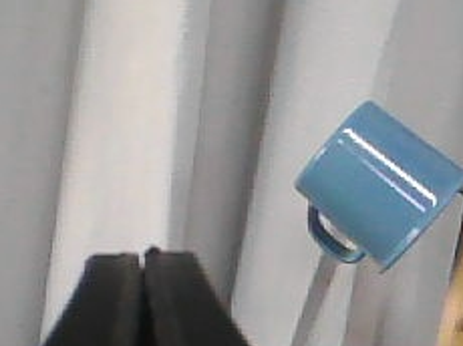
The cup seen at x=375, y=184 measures 2.6 inches across.
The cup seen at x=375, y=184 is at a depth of 20.3 inches.
